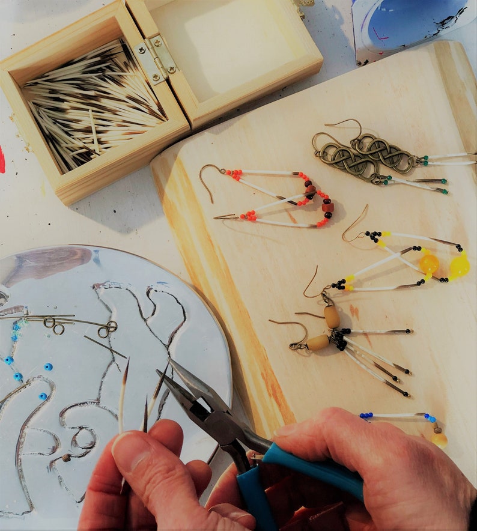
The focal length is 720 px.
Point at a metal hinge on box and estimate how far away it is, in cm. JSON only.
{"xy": [155, 59], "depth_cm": 36.3}
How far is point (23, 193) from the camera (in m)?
0.393
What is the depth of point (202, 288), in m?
0.380
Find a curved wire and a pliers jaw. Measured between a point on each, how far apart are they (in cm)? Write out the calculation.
Curved wire: at (202, 179), depth ~ 37.9 cm
Pliers jaw: at (214, 417), depth ~ 30.5 cm
Offset in the image plane ~ 11.0 cm
Depth offset = 37.9 - 30.5 = 7.4 cm
Distance = sqrt(offset in the image plane**2 + depth offset**2) = sqrt(11.0**2 + 7.4**2) = 13.3 cm
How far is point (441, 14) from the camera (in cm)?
38.1
